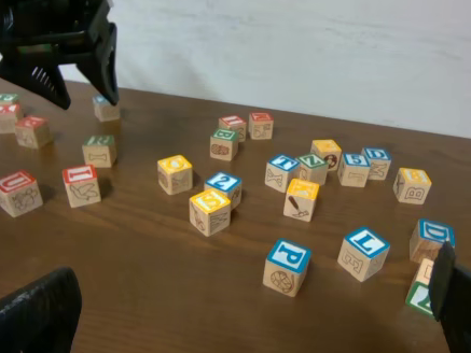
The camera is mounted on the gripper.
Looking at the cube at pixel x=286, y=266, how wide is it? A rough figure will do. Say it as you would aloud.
Thirty-three millimetres.
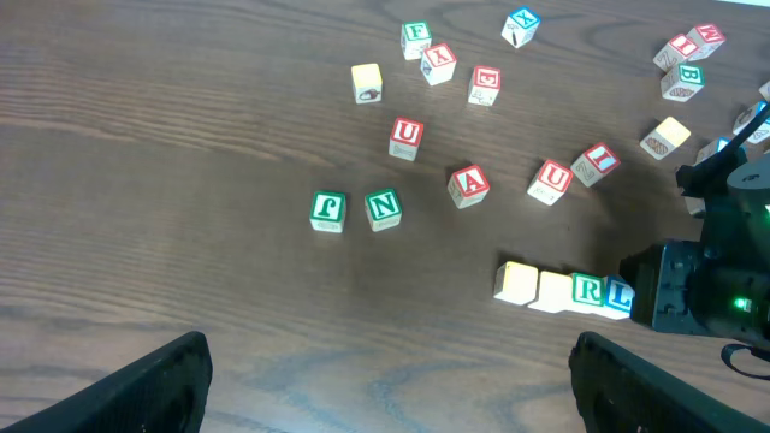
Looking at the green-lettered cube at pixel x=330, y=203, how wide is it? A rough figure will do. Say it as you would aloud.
Thirty-one millimetres.
